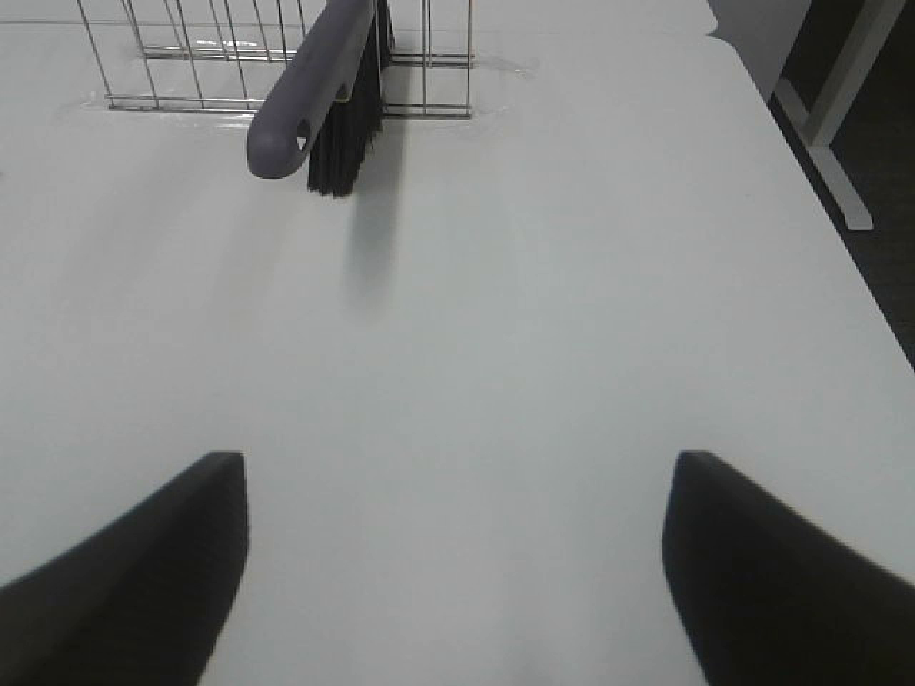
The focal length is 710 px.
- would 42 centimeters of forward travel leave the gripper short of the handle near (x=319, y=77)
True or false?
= False
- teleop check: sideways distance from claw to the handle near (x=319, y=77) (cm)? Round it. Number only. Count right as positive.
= -7
